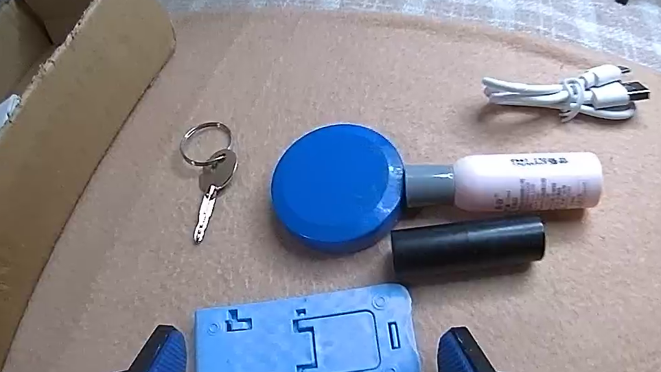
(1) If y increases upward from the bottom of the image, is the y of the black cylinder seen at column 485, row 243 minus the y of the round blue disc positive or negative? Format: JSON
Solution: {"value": "negative"}
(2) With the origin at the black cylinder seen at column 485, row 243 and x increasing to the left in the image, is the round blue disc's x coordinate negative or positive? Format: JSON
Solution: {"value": "positive"}
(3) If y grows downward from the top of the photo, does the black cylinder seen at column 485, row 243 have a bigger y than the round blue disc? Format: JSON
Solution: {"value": "yes"}
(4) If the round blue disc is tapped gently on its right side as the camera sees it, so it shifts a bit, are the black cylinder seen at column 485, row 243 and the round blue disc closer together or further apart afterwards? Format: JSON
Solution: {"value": "further apart"}
